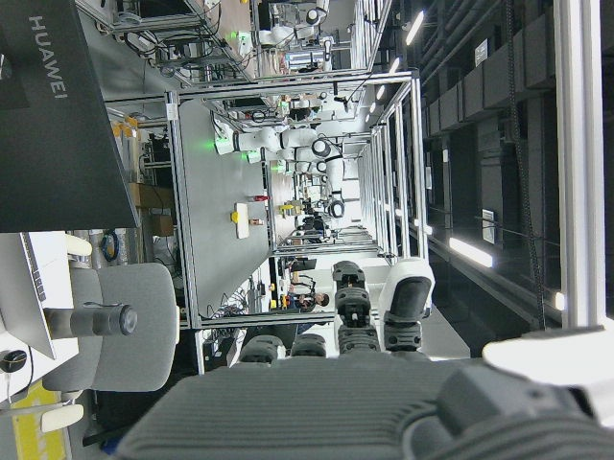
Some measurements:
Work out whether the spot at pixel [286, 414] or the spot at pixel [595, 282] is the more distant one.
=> the spot at pixel [595, 282]
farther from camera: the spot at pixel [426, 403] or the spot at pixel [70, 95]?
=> the spot at pixel [70, 95]
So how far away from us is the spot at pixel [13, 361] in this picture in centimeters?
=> 86.7 centimetres
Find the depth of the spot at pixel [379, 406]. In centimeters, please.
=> 10.8 centimetres
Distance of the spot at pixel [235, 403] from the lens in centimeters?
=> 11.2 centimetres
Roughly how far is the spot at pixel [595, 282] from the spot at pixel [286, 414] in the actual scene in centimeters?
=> 59.3 centimetres
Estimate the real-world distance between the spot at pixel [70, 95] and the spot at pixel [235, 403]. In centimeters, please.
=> 67.2 centimetres
